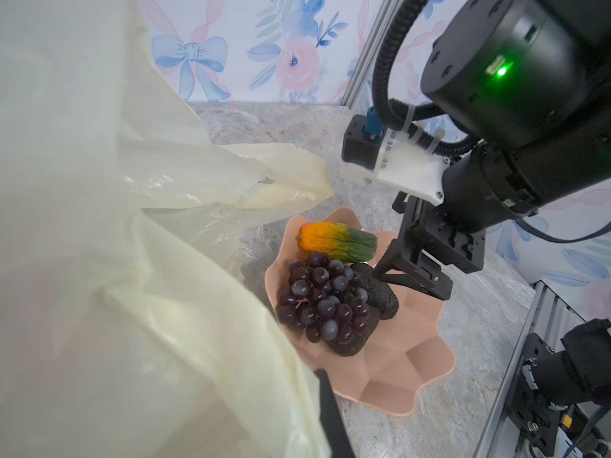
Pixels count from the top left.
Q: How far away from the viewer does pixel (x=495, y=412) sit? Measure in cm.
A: The camera sees pixel (x=495, y=412) at a depth of 34.9 cm.
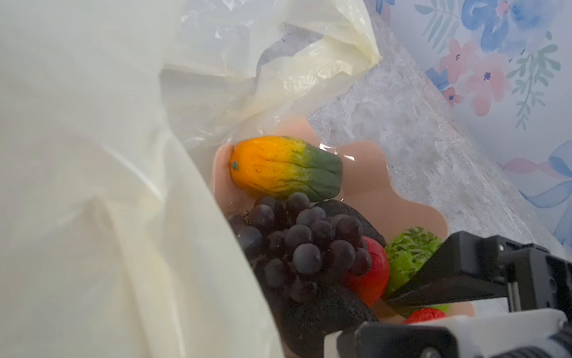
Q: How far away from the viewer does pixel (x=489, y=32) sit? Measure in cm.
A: The camera sees pixel (x=489, y=32) at a depth of 71.8 cm.
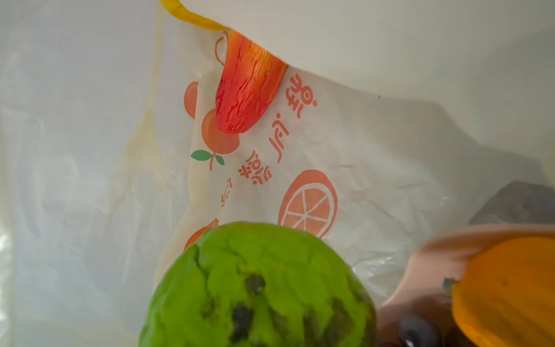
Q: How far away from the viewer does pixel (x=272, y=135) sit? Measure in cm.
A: The camera sees pixel (x=272, y=135) at a depth of 25.6 cm.
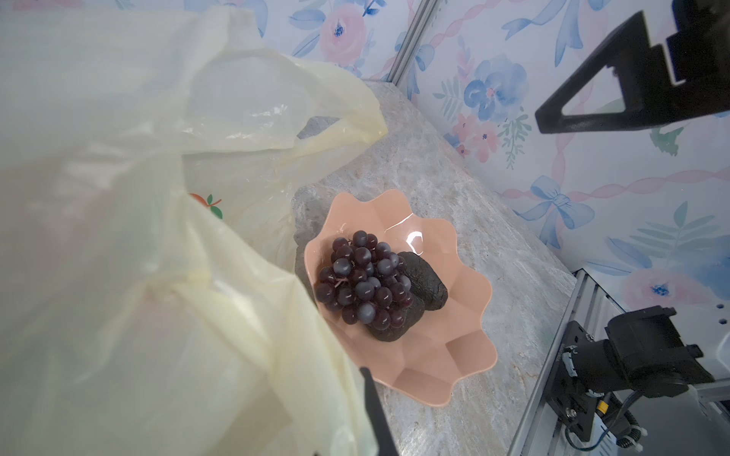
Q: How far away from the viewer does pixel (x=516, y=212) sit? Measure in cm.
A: The camera sees pixel (x=516, y=212) at a depth of 70.5 cm.
